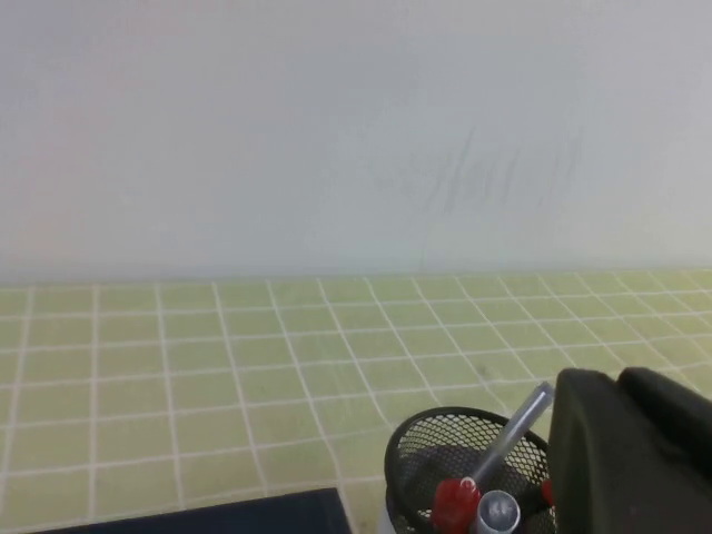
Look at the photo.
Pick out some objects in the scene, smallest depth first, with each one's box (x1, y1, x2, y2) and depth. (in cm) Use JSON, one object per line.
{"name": "red and silver utensil", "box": [432, 382, 554, 534], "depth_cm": 25.9}
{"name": "black mesh cup", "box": [385, 407, 556, 534], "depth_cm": 34.9}

